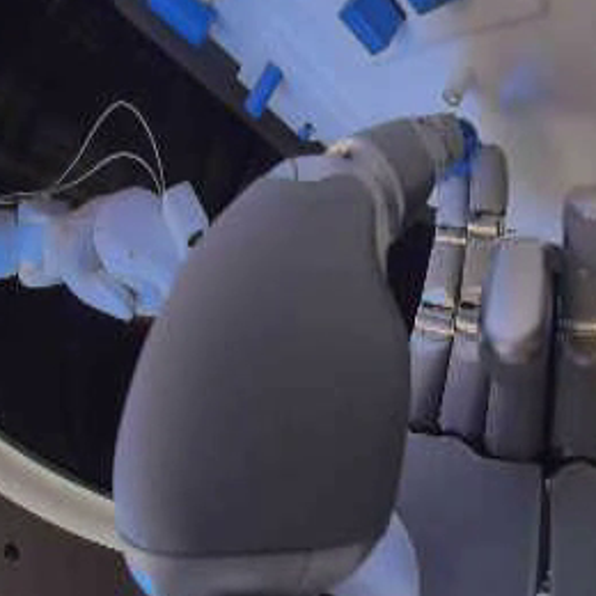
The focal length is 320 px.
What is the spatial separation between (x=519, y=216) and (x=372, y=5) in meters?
0.156

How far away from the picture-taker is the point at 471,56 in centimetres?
9.8

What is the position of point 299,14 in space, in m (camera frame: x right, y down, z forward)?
(-0.006, -0.132, 0.155)

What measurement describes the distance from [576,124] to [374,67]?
110 millimetres

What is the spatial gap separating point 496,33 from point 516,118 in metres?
0.040

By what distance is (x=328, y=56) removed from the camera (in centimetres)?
17.4

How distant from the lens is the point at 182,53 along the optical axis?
22.29 inches

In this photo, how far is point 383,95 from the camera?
0.172 meters

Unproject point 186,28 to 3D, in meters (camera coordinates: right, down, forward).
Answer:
(-0.106, -0.179, 0.226)

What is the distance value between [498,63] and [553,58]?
24 millimetres

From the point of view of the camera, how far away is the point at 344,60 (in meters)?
0.167

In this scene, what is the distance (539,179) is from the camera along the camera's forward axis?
0.128 meters

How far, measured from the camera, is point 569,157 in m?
0.098

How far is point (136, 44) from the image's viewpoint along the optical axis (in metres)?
0.567

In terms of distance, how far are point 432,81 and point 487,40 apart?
0.045 m

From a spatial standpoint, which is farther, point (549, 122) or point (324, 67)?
point (324, 67)

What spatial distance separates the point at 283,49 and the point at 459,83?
5.75 inches

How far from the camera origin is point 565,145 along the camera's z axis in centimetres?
9.5

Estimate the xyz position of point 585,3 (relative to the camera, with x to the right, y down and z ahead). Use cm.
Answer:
(7.8, -6.6, 4.5)
